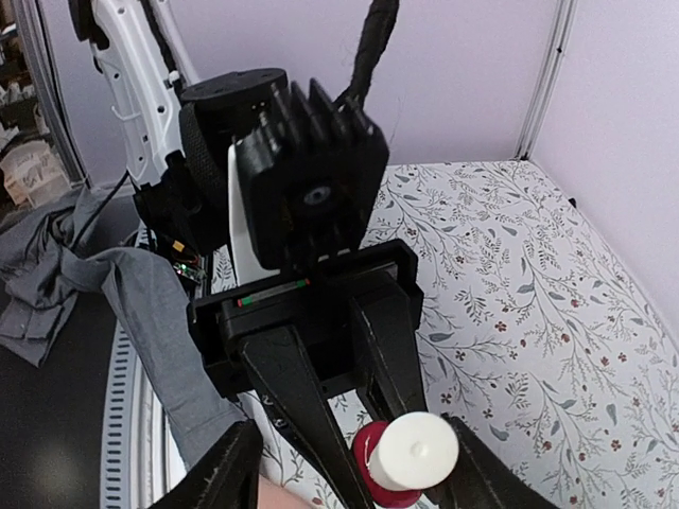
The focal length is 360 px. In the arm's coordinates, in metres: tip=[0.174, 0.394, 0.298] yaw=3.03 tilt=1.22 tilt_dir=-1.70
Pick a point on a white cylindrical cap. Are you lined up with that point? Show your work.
White cylindrical cap: at (416, 453)
Spot straight below the gripper: (344, 447)
Gap right in the image ~ 0.015 m
Gap up in the image ~ -0.010 m
Image right, in the arm's axes = (cos(yaw), sin(yaw)) = (cos(3.03), sin(3.03)) = (-0.994, 0.111)
Image up, in the arm's axes = (-sin(yaw), cos(yaw)) = (-0.111, -0.994)
Move = gap right * image right + gap up * image up = 0.015 * (-0.994, 0.111) + (-0.010) * (-0.111, -0.994) = (-0.014, 0.012) m
Target = tip + move = (0.174, 0.394) + (-0.014, 0.012) = (0.160, 0.406) m
Distance to move = sqrt((-0.014)**2 + 0.012**2) = 0.018 m
Lined up (within 0.02 m)? 0.018 < 0.02, so yes
